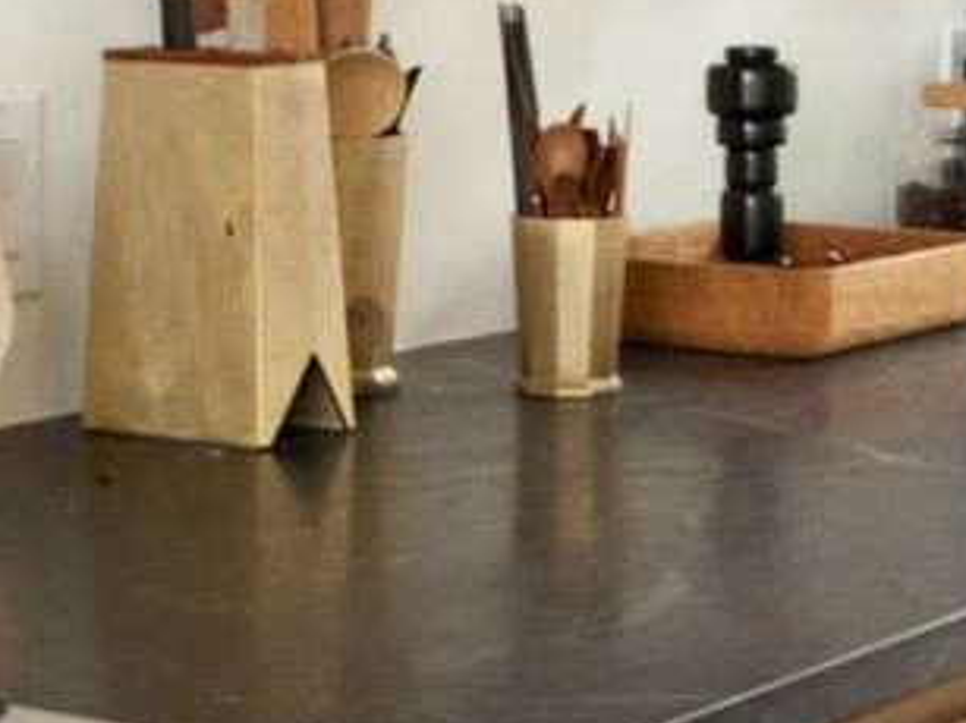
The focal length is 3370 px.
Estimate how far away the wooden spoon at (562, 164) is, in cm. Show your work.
Opposite edges: (578, 108), (573, 219)
Actual size parallel to the image plane ≈ 6.1 cm
Apparent size = √((578 − 573)² + (219 − 108)²) = 111 px
Depth = focal length × actual size ÷ apparent size = 3370 × 6.1 ÷ 111 = 185.2 cm
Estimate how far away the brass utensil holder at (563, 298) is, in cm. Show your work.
Opposite edges: (570, 217), (570, 403)
Actual size parallel to the image plane ≈ 10.1 cm
Apparent size = 403 − 217 = 186 px
Depth = focal length × actual size ÷ apparent size = 3370 × 10.1 ÷ 186 = 183.0 cm
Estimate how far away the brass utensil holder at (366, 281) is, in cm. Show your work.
Opposite edges: (371, 134), (371, 397)
Actual size parallel to the image plane ≈ 14.1 cm
Apparent size = 397 − 134 = 263 px
Depth = focal length × actual size ÷ apparent size = 3370 × 14.1 ÷ 263 = 180.7 cm
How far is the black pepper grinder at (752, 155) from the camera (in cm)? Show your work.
Opposite edges: (753, 45), (753, 265)
Actual size parallel to the image plane ≈ 13.6 cm
Apparent size = 265 − 45 = 220 px
Depth = focal length × actual size ÷ apparent size = 3370 × 13.6 ÷ 220 = 208.3 cm
